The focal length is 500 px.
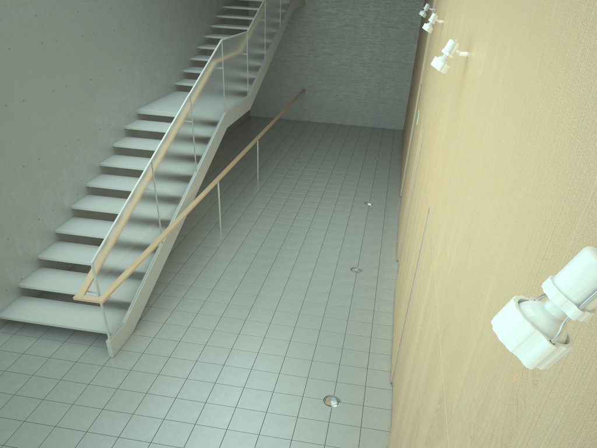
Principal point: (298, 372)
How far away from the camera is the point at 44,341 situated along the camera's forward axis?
5825mm

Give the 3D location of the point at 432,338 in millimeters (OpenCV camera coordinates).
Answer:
(781, -197, 2890)

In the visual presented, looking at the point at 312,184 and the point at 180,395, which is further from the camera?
the point at 312,184

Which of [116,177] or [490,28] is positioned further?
[116,177]

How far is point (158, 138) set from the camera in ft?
30.8

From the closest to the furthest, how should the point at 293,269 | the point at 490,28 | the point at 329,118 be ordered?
1. the point at 490,28
2. the point at 293,269
3. the point at 329,118

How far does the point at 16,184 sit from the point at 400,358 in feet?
16.2

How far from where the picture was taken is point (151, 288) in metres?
6.39

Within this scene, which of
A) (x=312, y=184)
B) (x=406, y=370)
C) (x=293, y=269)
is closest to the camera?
(x=406, y=370)

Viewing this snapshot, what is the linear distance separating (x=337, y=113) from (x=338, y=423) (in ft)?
42.2

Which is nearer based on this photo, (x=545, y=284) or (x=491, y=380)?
(x=545, y=284)

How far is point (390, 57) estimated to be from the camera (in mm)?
13733

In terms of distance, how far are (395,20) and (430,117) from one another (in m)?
10.3

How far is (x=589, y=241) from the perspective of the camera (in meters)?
0.99

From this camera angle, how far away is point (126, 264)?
5.67m

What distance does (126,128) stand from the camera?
8120mm

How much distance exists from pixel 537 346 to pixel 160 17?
10583 mm

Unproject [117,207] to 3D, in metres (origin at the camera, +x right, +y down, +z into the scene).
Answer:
(-2.57, -2.33, 7.02)

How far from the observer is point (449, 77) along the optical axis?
160 inches

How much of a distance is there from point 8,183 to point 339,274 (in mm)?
4407

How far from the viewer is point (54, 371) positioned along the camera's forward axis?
5.41m

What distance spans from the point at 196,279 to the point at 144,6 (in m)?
4.93

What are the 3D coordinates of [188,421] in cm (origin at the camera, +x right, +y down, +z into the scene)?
(-110, 49, 491)
